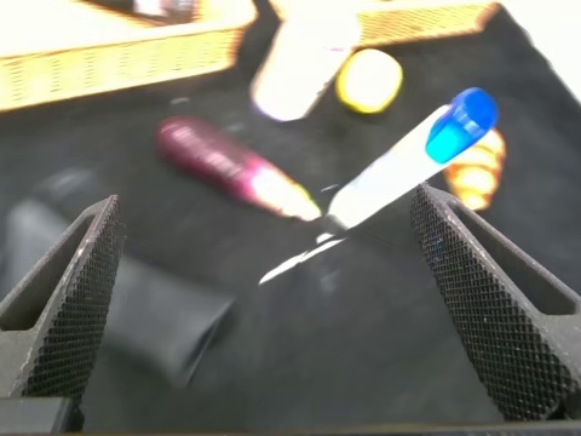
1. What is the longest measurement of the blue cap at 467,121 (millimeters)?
Estimated 61 mm.
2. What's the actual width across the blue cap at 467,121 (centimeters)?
Probably around 2.8 cm.
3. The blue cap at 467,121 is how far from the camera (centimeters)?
Roughly 26.8 cm.
